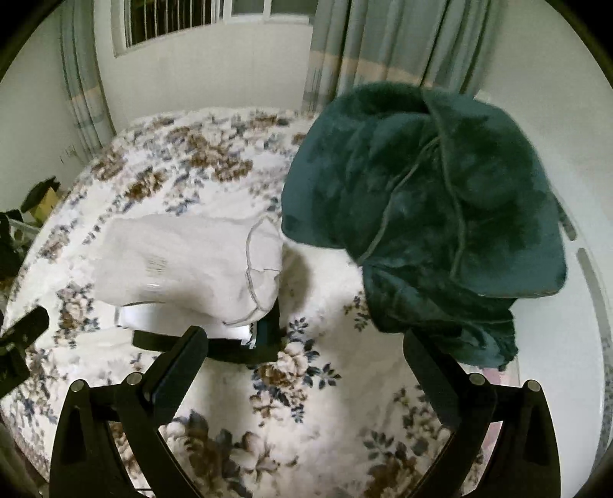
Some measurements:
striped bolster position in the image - Not in frame.
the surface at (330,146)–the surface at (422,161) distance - 8.0 in.
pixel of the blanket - (421,199)
